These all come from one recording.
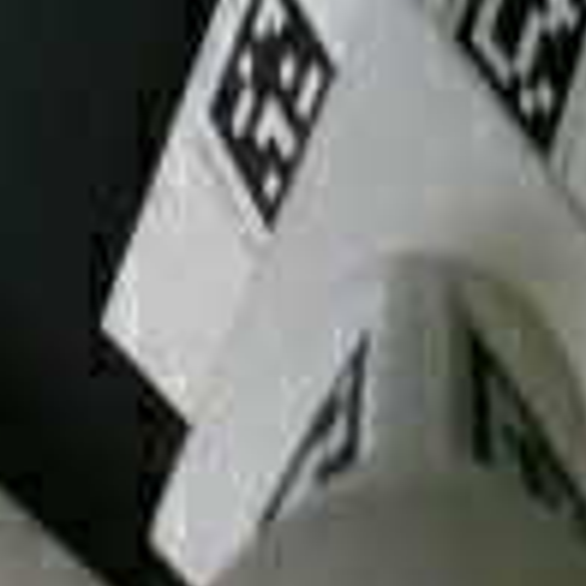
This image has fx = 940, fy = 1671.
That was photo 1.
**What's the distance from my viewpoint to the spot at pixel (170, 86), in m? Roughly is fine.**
I'd estimate 0.19 meters.

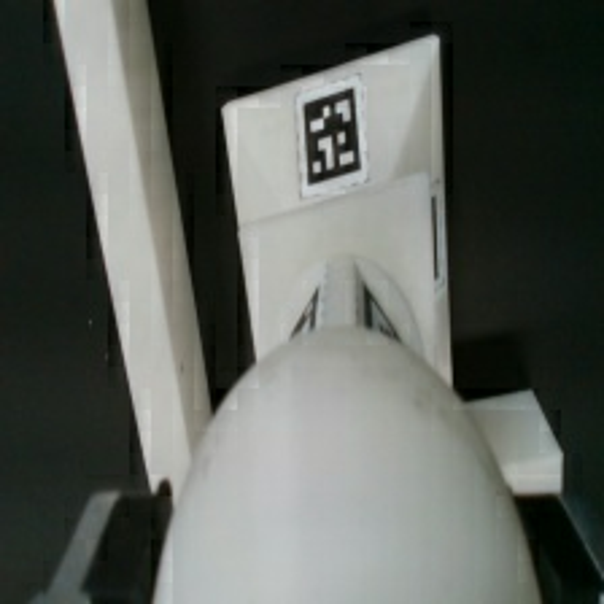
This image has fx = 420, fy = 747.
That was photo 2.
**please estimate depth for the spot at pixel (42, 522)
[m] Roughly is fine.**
Looks like 0.23 meters.

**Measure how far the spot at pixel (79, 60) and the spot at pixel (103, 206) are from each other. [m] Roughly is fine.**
Approximately 0.03 meters.

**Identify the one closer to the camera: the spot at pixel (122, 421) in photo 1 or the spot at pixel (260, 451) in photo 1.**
Pretty sure it's the spot at pixel (260, 451) in photo 1.

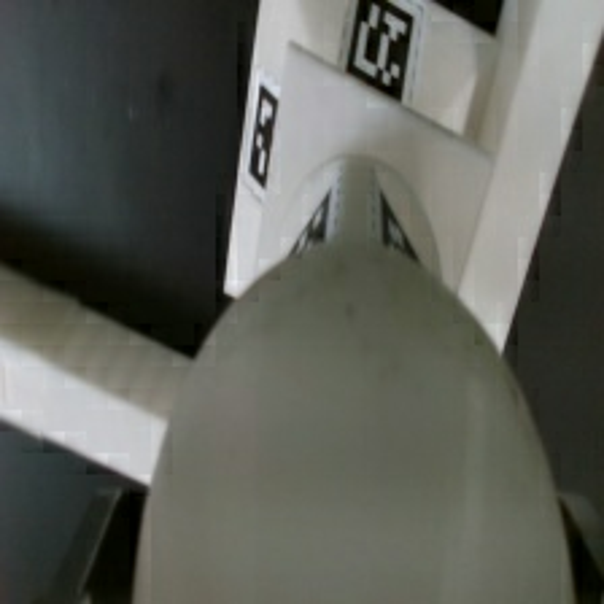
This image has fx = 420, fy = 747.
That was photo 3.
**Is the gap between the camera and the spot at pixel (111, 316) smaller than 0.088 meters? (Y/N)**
N

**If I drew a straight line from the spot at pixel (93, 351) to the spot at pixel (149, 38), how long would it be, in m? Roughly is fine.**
roughly 0.08 meters

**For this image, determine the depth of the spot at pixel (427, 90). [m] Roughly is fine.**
Around 0.15 meters.

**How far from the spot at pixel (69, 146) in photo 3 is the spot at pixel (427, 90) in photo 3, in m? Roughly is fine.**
~0.15 meters

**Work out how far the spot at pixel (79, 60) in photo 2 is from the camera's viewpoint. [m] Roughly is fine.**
0.15 meters or so.

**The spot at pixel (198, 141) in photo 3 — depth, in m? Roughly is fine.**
I'd say 0.18 meters.

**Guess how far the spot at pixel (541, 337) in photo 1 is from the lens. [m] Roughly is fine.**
0.12 meters from the camera.

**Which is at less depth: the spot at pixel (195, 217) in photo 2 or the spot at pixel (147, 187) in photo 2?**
Looks like the spot at pixel (147, 187) in photo 2.

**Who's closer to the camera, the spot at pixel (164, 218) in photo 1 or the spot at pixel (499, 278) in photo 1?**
The spot at pixel (499, 278) in photo 1, it seems.

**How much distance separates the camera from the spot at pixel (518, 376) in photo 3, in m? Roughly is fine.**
I'd say 0.20 meters.

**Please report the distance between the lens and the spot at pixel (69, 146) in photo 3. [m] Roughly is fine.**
The depth is 0.18 meters.

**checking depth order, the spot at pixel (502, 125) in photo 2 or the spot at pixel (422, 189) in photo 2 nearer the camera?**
That would be the spot at pixel (422, 189) in photo 2.

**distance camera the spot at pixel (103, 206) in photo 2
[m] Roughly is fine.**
That's 0.16 meters.

